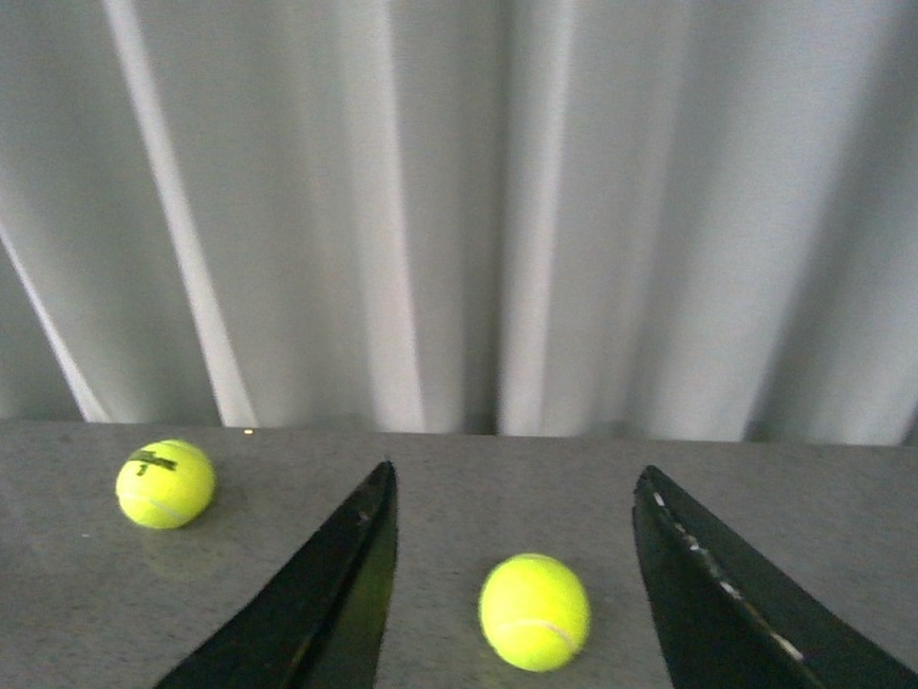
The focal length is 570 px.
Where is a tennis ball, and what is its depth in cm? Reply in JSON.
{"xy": [164, 487], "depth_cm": 43.4}
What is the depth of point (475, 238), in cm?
48.4
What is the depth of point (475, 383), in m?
0.566
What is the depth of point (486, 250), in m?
0.496
